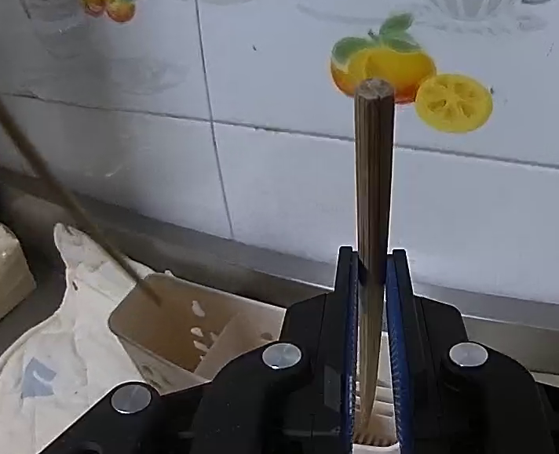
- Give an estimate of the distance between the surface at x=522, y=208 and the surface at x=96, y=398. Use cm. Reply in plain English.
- Around 39.7 centimeters, point to point.
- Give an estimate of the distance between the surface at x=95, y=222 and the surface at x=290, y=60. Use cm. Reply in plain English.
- Around 27.8 centimeters, point to point.
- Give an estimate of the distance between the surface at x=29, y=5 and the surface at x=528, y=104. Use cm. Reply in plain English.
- Around 43.9 centimeters, point to point.
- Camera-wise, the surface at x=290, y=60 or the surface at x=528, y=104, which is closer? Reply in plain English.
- Looks like the surface at x=528, y=104.
